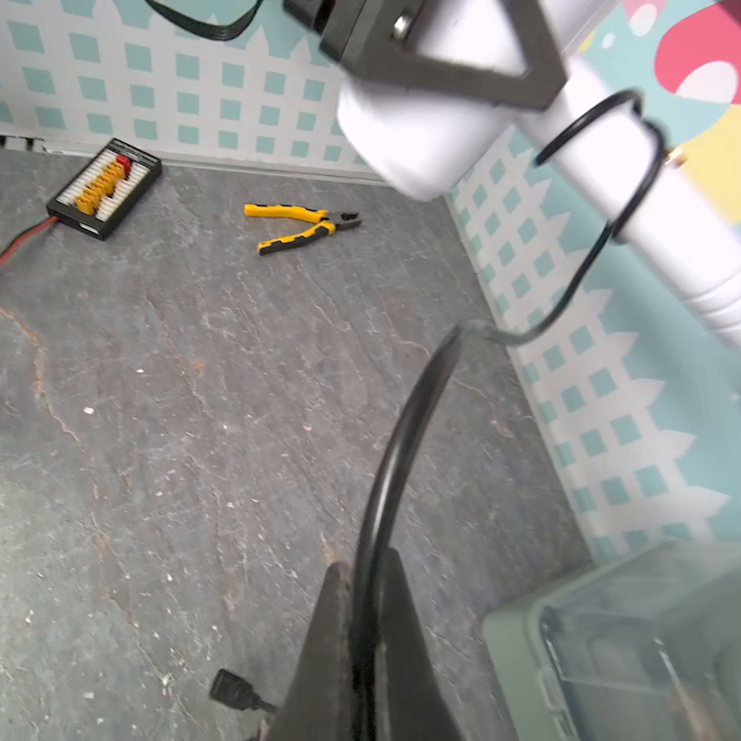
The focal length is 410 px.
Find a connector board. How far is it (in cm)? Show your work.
Location: (94, 202)
Edge pixels: (82, 168), (130, 208)
Apparent span = √((130 − 82)² + (208 − 168)²) = 62 px
Real span ≈ 7.4 cm
Depth = focal length × real span ÷ apparent span = 410 × 7.4 ÷ 62 = 48.9 cm
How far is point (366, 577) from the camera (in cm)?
8.0
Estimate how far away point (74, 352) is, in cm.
43.2
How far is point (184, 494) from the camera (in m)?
0.407
